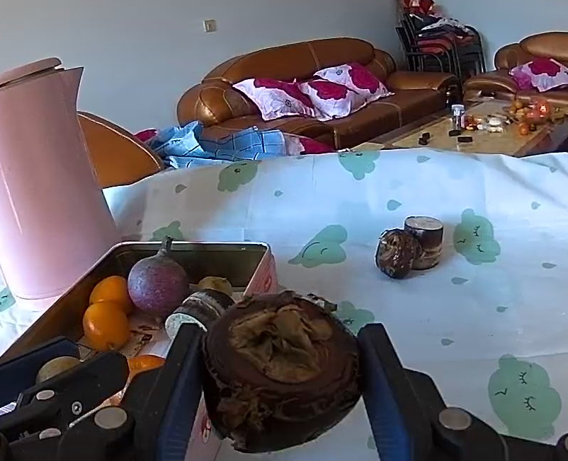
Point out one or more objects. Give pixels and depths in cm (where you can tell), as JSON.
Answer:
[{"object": "dark dried mangosteen", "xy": [281, 372], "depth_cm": 9.8}, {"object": "tin", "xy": [253, 263]}]

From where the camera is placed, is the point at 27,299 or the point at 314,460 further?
the point at 27,299

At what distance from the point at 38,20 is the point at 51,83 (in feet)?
7.420

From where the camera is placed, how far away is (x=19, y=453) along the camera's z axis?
0.212ft

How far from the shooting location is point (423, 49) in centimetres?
363.3

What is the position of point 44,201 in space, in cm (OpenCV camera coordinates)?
(-22.0, -2.6, 35.9)

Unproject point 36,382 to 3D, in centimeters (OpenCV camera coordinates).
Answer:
(-10.8, 6.7, 16.0)

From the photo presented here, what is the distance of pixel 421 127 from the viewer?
1947mm

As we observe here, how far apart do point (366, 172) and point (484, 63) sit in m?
4.160

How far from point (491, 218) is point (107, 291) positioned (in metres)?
0.348

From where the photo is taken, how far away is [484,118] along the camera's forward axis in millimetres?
1868

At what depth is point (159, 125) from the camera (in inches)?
105.38

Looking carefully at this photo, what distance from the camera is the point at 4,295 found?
1.361ft

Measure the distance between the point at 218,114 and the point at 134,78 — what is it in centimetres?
59.6

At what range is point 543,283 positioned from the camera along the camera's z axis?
30.2 centimetres

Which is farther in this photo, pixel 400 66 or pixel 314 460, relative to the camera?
pixel 400 66

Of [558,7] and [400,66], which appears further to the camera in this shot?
[400,66]

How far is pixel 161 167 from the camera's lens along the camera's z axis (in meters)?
1.310
